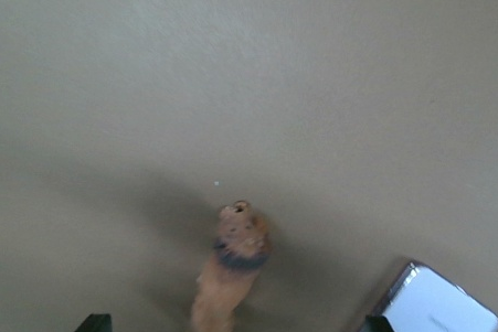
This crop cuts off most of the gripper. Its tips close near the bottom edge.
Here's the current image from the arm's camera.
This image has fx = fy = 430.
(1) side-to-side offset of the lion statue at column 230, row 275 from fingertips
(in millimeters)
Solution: 11 mm to the left
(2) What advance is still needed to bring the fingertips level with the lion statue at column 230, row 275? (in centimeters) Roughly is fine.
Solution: 9 cm
